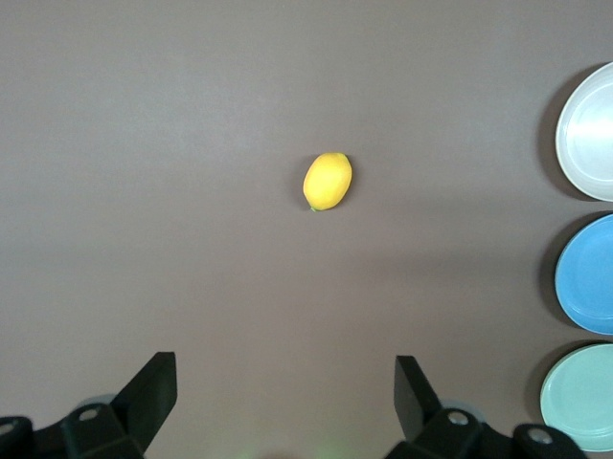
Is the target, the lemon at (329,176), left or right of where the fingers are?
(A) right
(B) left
A
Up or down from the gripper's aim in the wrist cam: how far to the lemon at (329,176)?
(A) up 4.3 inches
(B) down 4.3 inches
A
